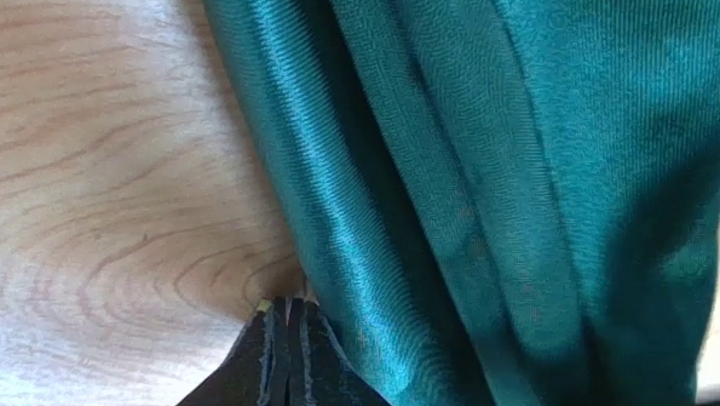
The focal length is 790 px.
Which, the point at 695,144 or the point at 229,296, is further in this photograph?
the point at 695,144

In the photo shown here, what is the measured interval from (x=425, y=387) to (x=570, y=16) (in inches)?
2.99

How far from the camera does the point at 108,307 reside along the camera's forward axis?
0.428ft

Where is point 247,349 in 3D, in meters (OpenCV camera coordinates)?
(-0.017, 0.021, 0.114)

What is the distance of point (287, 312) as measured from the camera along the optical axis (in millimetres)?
137

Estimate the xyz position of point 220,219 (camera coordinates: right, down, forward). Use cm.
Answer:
(-2.4, 0.3, 13.2)

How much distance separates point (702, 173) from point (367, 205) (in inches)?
2.93

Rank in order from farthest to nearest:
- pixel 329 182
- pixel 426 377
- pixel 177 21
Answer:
pixel 426 377
pixel 329 182
pixel 177 21

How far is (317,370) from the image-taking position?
0.11m

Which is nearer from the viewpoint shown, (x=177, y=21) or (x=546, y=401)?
(x=177, y=21)

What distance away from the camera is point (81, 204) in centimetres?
11.7

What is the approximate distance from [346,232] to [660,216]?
0.07 meters

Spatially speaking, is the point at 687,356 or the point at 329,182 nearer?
the point at 329,182

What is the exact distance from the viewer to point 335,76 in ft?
0.41

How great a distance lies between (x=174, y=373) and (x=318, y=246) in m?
0.04

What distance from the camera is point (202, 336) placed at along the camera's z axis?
0.477ft

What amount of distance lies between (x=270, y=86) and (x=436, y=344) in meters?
0.07

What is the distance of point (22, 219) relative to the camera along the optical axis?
11.3 cm

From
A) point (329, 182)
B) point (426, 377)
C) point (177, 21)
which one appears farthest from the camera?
point (426, 377)

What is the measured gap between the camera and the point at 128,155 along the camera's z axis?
116 millimetres

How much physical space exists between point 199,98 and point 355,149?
29 mm

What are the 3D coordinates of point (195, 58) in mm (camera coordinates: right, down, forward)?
(-24, -21, 113)

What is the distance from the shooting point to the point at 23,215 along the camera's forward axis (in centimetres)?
11.3
